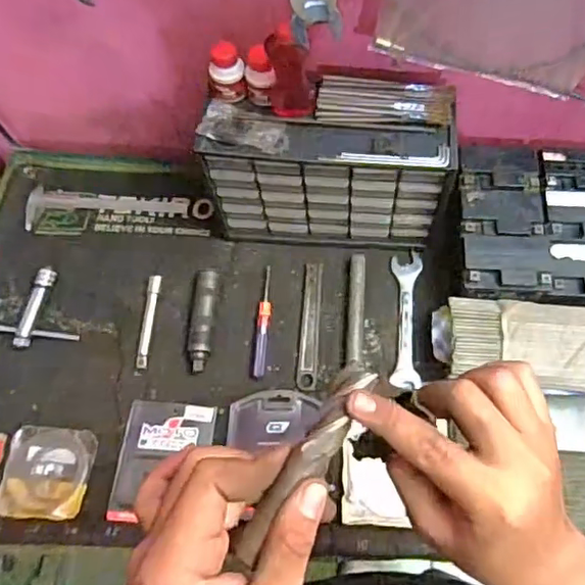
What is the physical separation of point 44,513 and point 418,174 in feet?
1.846

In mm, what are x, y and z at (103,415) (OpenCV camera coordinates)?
(-222, 142, 747)

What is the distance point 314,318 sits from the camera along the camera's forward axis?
0.775m

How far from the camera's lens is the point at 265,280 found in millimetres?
791

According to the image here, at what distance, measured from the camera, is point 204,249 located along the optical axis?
0.817 metres

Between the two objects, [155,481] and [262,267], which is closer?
[155,481]

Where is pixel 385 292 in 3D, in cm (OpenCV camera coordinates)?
(13.0, -0.2, 78.3)

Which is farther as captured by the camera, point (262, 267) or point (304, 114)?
point (262, 267)

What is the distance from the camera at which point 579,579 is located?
325mm

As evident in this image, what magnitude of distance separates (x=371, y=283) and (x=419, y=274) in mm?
69

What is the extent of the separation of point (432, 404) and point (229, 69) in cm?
46.2

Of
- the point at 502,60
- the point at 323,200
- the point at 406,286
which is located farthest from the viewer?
the point at 406,286

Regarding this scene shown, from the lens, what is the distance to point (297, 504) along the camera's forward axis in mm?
282

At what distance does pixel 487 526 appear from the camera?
28.6 cm

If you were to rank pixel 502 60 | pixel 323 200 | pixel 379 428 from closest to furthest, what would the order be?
pixel 379 428, pixel 502 60, pixel 323 200

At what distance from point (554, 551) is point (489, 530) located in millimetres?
68

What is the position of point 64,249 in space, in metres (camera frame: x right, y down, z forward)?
(-0.308, -0.064, 0.829)

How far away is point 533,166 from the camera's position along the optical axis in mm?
729

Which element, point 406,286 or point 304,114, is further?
point 406,286

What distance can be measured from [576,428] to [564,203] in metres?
0.282

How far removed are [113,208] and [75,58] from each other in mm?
211

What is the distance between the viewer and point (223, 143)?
25.06 inches

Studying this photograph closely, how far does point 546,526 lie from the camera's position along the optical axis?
0.307 metres
